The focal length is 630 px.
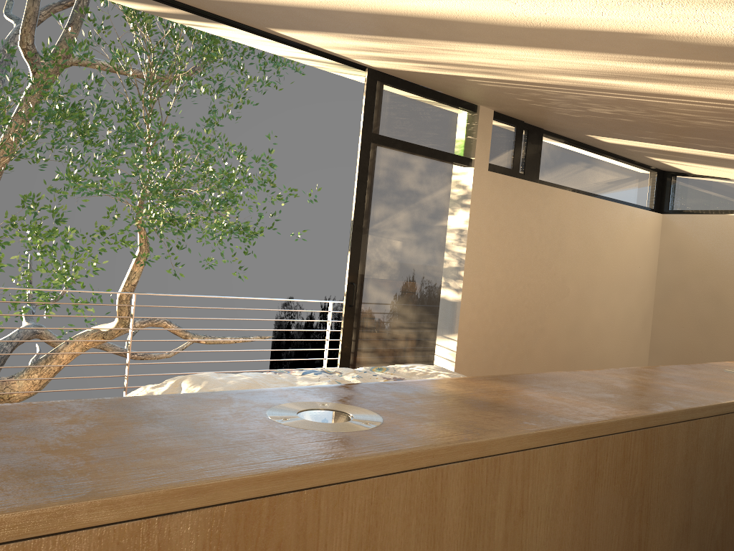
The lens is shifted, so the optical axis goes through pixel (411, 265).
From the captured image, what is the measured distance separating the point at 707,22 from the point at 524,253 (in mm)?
3422

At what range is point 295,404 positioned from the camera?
0.81 m

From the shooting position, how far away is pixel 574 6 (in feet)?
7.44

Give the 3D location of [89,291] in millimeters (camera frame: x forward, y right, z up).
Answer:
(4273, -2173, -173)

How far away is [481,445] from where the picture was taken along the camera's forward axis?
2.38 feet

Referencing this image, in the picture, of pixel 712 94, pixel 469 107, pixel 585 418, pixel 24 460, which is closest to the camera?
pixel 24 460

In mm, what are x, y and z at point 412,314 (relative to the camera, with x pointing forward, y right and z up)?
(4763, 8, -365)

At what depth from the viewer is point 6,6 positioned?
42.6 feet

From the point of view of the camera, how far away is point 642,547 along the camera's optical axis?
38.4 inches

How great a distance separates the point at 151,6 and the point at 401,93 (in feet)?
5.56

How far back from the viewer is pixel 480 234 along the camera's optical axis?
16.8 feet

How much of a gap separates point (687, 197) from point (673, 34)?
4929 mm

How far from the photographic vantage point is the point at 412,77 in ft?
14.5

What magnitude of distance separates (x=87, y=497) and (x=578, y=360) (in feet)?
19.7

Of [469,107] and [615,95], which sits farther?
[469,107]

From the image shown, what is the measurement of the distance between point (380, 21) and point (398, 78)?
1.50 meters

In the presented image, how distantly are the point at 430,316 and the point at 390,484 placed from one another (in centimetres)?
425

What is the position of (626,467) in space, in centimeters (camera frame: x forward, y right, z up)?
(93, 31, -30)

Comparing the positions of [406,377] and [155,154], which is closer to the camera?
[406,377]

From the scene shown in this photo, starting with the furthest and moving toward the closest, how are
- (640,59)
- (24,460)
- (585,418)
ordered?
(640,59) > (585,418) > (24,460)

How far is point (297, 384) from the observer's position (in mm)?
2838

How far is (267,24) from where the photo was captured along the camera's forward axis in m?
3.63

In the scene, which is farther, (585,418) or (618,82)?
(618,82)
